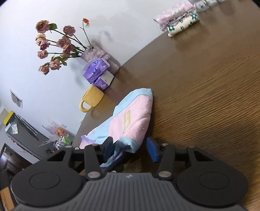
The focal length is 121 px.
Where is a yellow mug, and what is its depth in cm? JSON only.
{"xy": [92, 99], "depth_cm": 57.3}
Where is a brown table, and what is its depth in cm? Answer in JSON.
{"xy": [203, 81], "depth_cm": 17.0}
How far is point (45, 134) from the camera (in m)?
2.153
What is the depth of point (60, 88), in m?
1.054
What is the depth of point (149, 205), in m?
0.034
